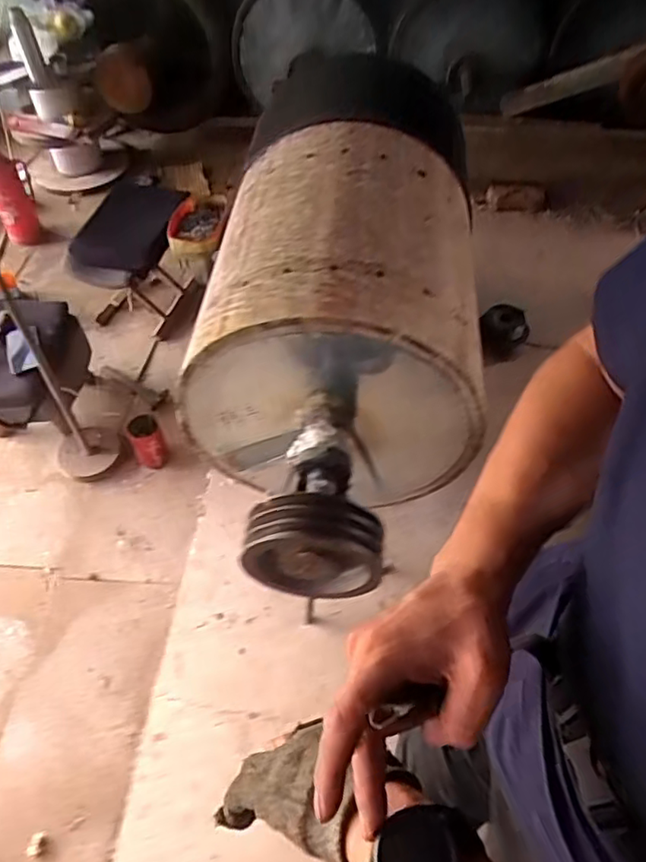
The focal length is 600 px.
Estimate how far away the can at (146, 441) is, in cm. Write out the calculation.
Endpoints: (137, 415), (159, 469)
Physical span: about 15.7 cm
Apparent span = sqrt((159 - 137)^2 + (469 - 415)^2) = 58 px
Depth = focal length * physical span / apparent span = 600 * 15.7 / 58 = 162.4 cm
